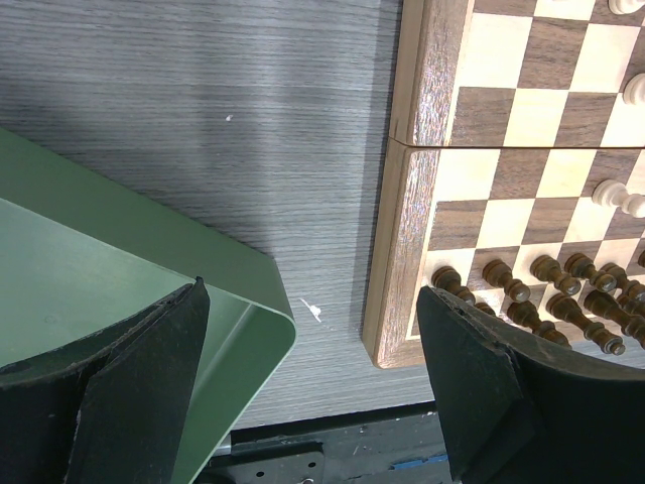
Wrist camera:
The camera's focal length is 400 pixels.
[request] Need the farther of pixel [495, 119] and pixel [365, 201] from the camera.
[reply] pixel [365, 201]
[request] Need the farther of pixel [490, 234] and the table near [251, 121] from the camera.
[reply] pixel [490, 234]
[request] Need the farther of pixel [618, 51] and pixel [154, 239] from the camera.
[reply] pixel [618, 51]
